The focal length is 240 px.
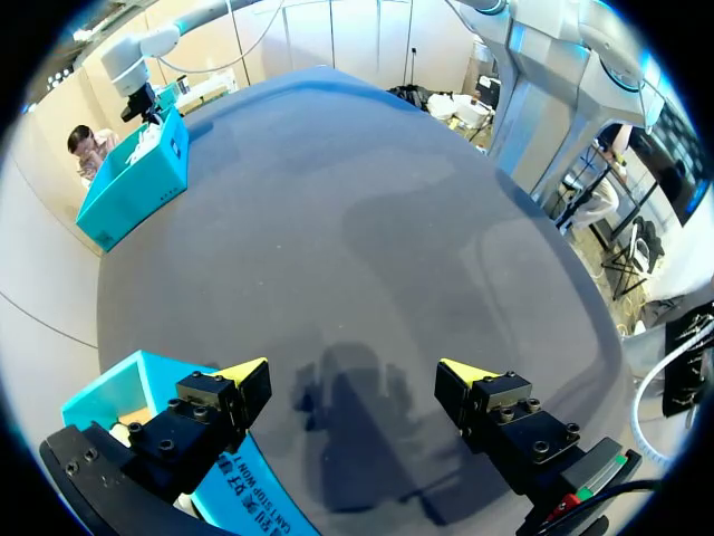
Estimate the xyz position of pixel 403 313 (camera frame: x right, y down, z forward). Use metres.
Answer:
(0.061, 0.050, 0.289)

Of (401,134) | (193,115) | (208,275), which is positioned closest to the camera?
(208,275)

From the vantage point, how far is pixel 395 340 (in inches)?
10.80

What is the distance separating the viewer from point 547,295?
292 mm

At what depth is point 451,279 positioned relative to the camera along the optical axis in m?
0.308

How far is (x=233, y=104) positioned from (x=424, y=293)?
913 mm

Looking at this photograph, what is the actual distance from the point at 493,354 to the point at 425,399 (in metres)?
0.110

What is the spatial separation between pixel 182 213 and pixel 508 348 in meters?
0.617

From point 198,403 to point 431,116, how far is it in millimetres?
711

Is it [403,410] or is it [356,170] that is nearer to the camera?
[403,410]

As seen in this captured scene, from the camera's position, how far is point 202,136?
525mm

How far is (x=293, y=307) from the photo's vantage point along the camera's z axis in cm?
29.3

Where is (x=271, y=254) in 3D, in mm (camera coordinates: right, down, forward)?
(-122, -28, 329)

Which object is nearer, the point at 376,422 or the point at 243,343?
the point at 376,422

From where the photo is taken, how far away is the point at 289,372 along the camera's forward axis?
25.7 cm

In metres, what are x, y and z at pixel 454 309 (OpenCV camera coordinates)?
(0.131, 0.048, 0.289)

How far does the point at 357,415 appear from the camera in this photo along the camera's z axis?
0.235 metres

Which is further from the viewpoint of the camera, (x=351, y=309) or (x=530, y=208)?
(x=530, y=208)

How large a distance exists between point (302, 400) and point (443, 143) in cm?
55.9

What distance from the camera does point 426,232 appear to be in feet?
1.124

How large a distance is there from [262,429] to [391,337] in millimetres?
197

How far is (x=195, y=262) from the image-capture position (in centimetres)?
32.6

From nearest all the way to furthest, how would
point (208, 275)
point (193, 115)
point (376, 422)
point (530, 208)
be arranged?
1. point (376, 422)
2. point (208, 275)
3. point (530, 208)
4. point (193, 115)
